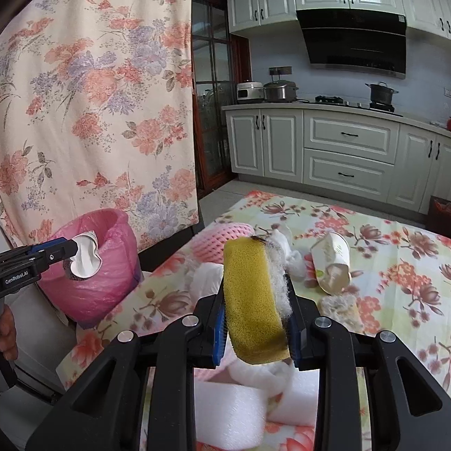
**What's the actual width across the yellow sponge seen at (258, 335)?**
2.2 centimeters

